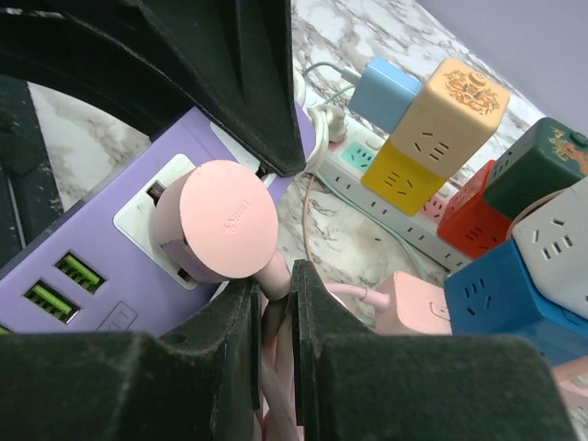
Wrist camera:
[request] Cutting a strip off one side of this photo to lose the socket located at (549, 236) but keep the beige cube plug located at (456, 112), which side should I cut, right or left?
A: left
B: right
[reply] B
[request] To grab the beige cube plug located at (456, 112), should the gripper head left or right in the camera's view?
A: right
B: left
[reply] A
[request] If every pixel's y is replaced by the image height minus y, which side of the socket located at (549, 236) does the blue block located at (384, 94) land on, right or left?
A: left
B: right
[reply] A
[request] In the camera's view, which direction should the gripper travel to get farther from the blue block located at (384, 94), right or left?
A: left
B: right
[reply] A
